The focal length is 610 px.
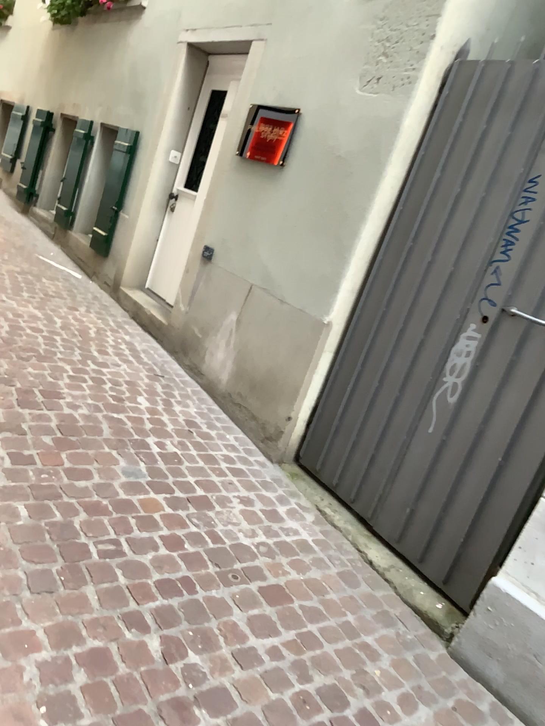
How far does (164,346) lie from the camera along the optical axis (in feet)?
13.7

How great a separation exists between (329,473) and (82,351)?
164 centimetres

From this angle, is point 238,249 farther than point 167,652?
Yes

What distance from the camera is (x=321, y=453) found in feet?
9.72

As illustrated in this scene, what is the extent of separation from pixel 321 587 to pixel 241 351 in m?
1.54

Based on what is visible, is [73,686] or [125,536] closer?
[73,686]

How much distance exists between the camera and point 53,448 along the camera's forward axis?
2.43 meters

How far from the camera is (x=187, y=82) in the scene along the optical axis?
4570 millimetres

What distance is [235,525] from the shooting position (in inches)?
94.7

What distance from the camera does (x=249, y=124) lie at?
3611 millimetres

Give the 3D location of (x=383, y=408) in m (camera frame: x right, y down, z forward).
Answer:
(0.50, 0.24, 2.71)

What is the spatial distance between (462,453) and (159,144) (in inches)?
136

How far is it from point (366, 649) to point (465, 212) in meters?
1.72

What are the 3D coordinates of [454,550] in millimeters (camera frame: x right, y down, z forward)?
(691, 739, 2295)

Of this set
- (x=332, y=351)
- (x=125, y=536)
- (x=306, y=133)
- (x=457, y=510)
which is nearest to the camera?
(x=125, y=536)

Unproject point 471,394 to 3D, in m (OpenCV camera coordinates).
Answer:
(0.78, 0.15, 2.36)

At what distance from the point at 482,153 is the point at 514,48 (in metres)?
0.80

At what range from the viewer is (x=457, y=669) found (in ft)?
6.70

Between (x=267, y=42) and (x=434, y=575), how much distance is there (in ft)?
10.1

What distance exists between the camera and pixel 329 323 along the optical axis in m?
2.91

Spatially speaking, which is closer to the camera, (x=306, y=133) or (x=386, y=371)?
(x=386, y=371)

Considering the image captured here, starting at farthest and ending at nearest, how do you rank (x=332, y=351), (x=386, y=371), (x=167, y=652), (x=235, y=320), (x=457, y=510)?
(x=235, y=320)
(x=332, y=351)
(x=386, y=371)
(x=457, y=510)
(x=167, y=652)

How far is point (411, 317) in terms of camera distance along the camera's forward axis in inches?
105
